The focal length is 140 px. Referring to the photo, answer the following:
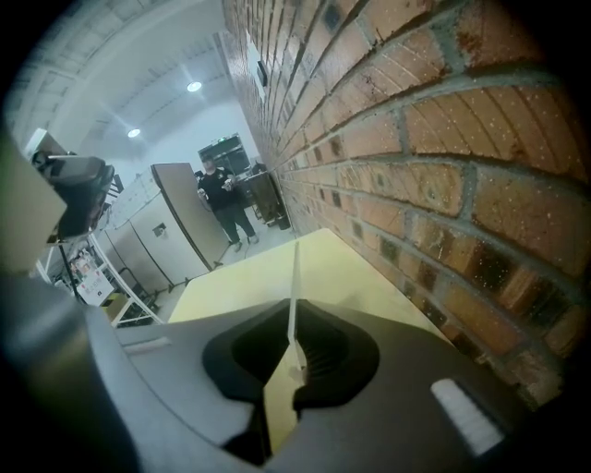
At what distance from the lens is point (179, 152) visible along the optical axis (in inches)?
146.75

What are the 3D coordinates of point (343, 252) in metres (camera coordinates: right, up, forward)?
(0.132, -0.055, 0.372)

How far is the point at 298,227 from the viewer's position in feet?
4.98

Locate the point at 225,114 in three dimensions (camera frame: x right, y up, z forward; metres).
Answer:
(-2.481, 4.190, 3.721)

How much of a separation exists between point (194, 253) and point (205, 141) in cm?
447.8

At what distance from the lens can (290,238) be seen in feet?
7.33

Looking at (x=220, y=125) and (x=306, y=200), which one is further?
(x=220, y=125)

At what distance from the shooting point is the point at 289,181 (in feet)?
3.08

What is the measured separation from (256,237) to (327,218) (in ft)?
7.36

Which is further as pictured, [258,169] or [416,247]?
[258,169]

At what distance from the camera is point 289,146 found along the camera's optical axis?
1.832 feet

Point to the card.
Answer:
(294, 272)

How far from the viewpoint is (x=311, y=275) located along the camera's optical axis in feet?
1.11

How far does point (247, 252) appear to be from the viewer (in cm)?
229.7

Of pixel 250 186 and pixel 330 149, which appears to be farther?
pixel 250 186

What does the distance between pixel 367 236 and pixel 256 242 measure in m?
2.41

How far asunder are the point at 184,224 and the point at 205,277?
1.81 metres

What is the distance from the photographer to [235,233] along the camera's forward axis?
2475 millimetres
